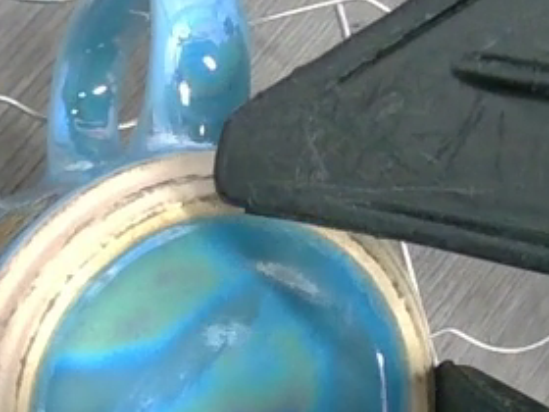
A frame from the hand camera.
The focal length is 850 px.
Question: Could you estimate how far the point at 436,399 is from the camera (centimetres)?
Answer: approx. 14.9 centimetres

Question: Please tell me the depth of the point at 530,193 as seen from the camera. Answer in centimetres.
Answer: approx. 11.5 centimetres

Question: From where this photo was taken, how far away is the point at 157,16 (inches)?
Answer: approx. 5.9 inches

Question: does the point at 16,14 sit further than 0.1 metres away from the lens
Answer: yes

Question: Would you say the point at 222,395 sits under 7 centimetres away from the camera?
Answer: no

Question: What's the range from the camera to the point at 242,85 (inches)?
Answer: approx. 6.0 inches

